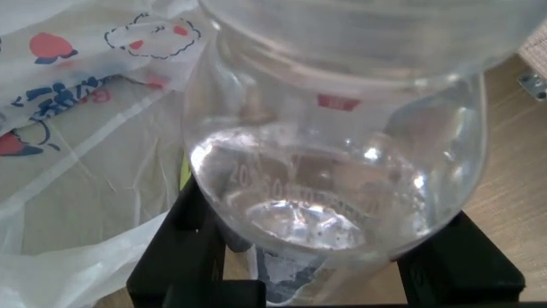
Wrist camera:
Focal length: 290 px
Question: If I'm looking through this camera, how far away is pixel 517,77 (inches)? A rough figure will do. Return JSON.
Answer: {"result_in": 11}

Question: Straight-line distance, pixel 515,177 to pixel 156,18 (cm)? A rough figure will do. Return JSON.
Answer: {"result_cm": 38}

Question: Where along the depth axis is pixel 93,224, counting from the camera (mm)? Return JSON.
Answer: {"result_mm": 211}

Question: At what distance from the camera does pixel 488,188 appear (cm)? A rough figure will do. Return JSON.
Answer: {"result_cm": 31}

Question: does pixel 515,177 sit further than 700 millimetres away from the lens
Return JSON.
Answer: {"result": false}

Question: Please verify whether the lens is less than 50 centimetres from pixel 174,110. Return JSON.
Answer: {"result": true}

